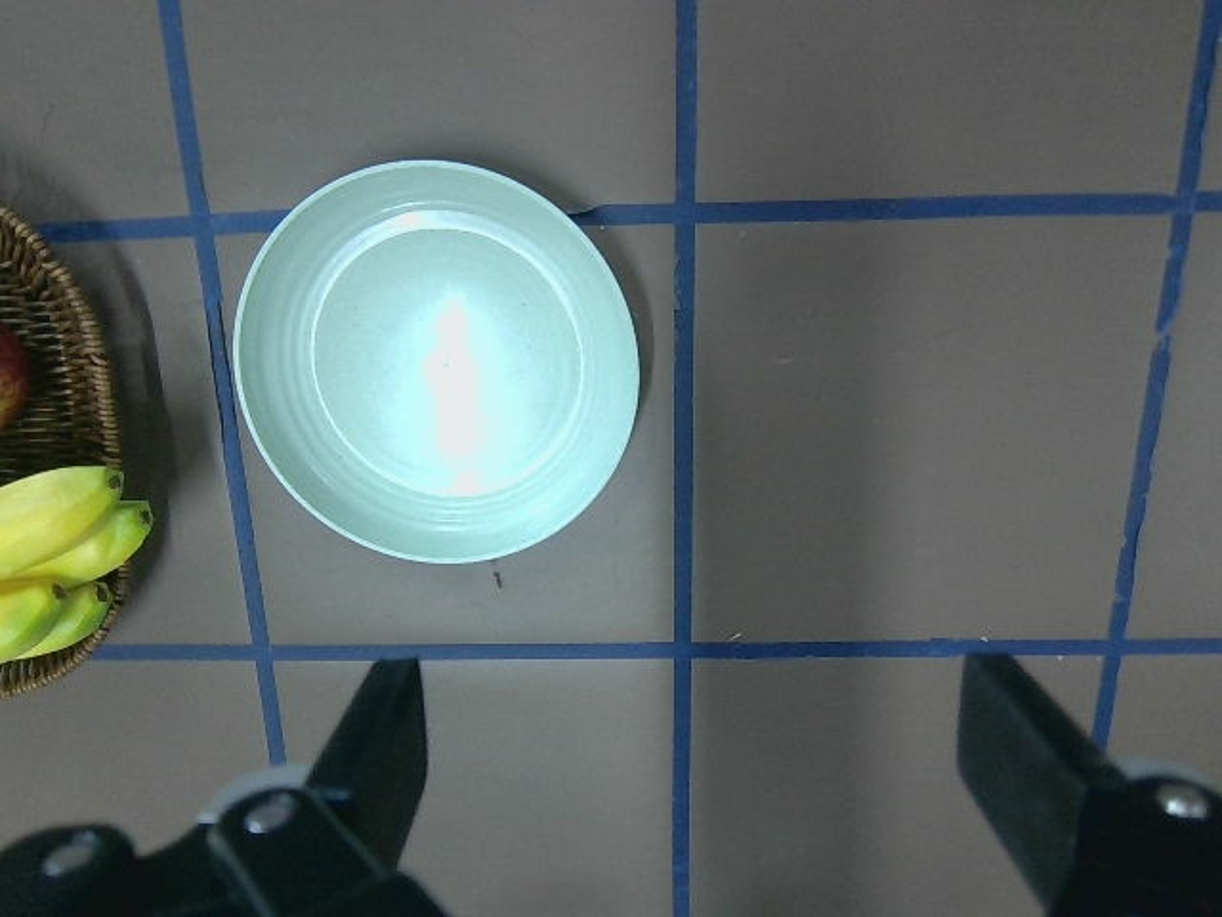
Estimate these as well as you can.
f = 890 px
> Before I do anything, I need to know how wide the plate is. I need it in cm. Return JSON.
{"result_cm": 19.5}
